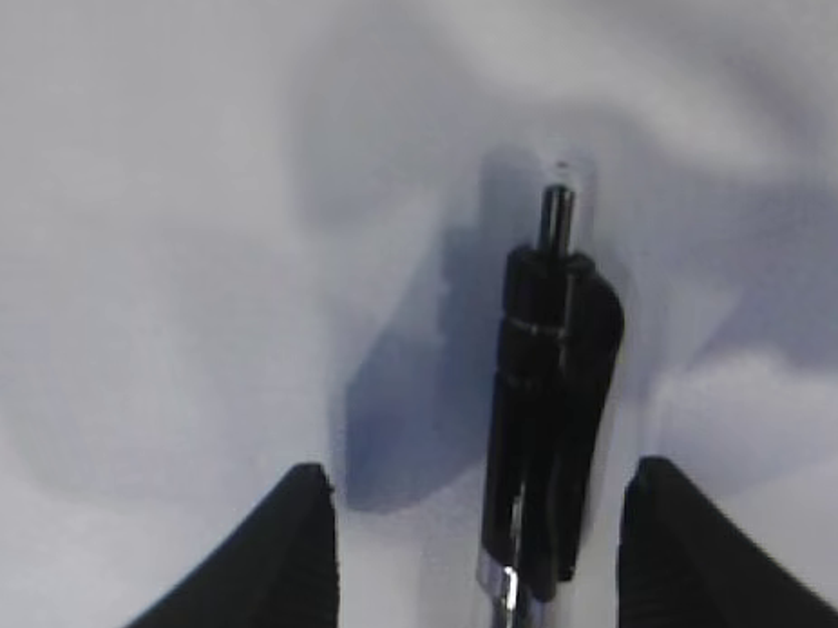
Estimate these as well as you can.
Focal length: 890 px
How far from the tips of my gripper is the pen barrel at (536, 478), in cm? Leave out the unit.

0.9

